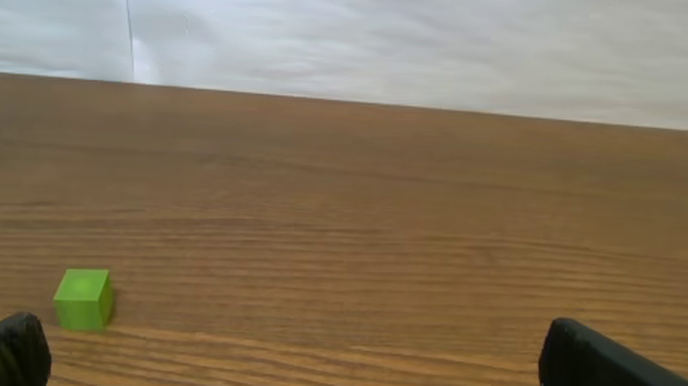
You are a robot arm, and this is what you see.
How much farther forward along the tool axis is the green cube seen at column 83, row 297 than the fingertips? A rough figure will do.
6 inches more.
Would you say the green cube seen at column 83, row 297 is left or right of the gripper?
Easy: left.
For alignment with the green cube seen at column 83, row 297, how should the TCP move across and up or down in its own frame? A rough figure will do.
Move the gripper 5 inches left and 5 inches down.
